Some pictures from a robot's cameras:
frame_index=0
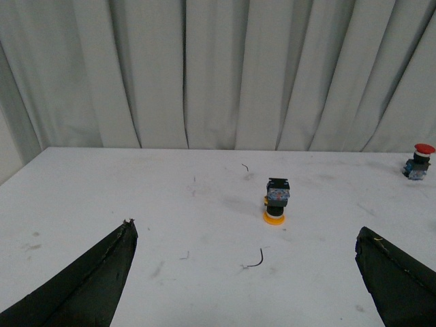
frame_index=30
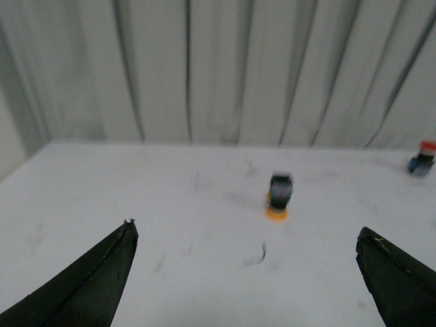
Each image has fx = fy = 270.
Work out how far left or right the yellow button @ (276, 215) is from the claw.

9.2 cm right

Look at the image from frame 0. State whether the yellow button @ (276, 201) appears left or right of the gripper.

Right

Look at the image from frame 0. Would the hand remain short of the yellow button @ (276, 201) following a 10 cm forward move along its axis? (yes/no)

Yes

